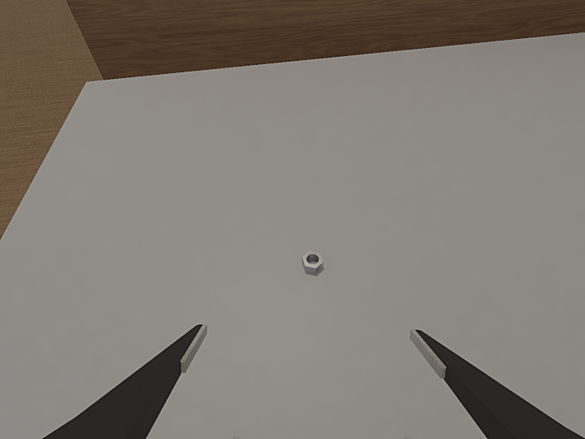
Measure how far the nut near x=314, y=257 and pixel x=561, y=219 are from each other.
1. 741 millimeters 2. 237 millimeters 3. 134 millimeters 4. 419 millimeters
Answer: 2
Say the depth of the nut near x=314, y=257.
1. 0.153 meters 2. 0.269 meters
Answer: 2
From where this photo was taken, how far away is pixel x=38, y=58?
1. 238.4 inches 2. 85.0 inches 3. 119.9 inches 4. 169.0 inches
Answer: 2
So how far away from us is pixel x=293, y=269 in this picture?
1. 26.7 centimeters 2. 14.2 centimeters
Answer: 1
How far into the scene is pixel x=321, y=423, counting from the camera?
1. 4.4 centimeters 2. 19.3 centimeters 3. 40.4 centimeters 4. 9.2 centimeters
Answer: 2
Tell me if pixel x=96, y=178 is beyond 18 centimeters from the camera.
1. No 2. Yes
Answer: 2
